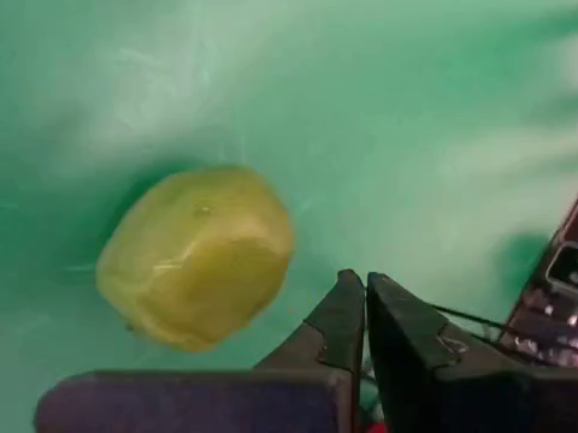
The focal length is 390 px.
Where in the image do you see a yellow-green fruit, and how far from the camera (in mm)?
(198, 255), 98 mm

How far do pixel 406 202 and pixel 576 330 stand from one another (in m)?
0.23

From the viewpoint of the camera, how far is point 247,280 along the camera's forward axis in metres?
0.11

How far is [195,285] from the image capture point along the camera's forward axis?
100 mm

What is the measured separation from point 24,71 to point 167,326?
0.07 metres

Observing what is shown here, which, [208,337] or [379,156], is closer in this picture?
[208,337]

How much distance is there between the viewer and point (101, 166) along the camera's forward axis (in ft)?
0.38

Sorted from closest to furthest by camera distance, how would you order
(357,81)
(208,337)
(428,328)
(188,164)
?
1. (428,328)
2. (208,337)
3. (188,164)
4. (357,81)

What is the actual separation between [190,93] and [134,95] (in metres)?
0.02

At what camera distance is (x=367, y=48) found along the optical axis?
156 mm

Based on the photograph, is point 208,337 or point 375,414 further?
point 375,414

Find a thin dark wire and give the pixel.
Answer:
[461, 315]

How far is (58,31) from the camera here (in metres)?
0.10

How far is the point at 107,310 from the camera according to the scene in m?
0.13

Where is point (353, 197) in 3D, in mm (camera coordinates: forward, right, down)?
(172, 29, -8)

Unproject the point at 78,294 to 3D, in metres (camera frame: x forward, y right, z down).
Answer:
(0.121, -0.061, 0.023)

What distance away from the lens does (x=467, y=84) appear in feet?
0.65

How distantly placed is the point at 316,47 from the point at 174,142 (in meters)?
0.06

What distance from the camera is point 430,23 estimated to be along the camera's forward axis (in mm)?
172
